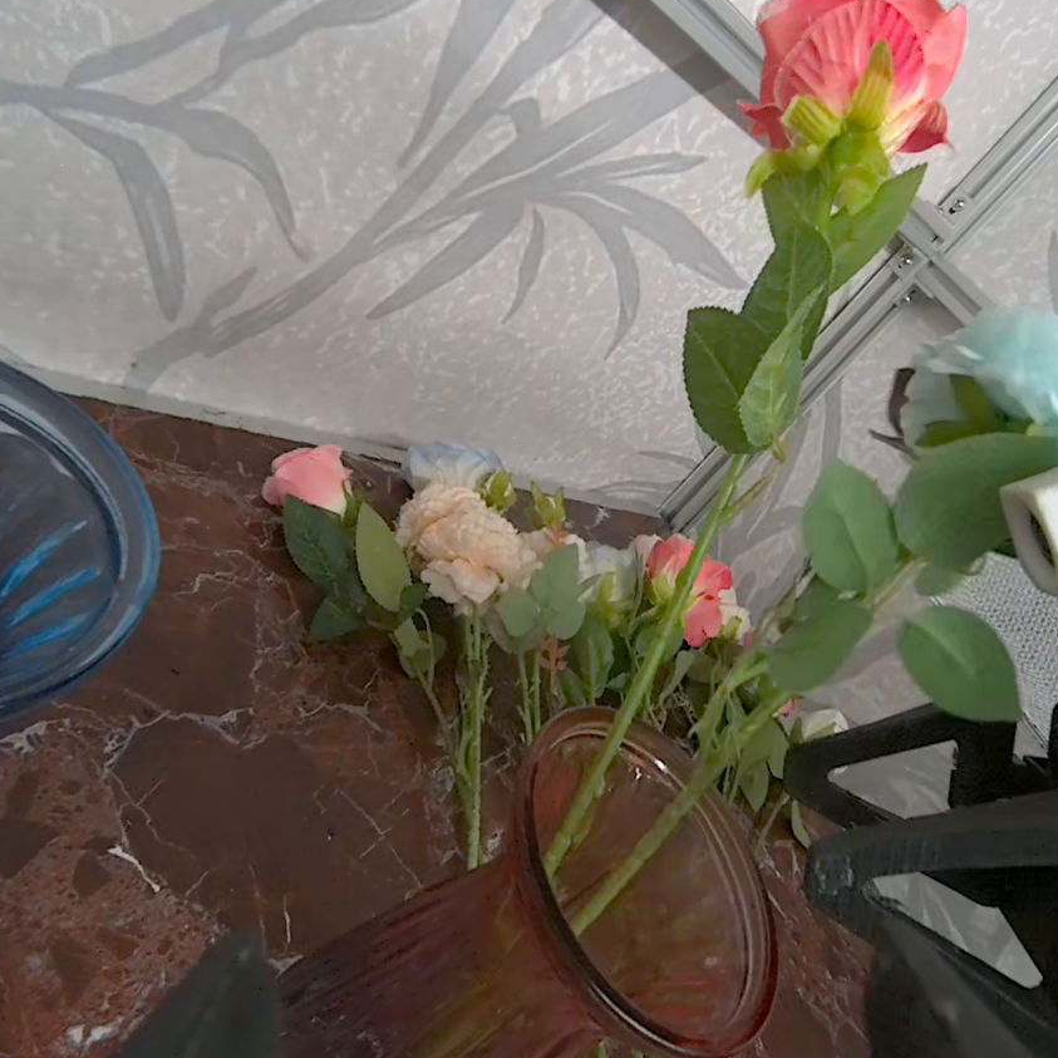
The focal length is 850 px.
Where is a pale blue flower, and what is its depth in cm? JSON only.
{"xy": [434, 461], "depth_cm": 64.5}
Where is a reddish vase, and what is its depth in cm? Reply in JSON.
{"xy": [442, 1015], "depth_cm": 26.3}
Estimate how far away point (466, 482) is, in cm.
65.1
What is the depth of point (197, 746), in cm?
42.5
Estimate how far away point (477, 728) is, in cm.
53.8
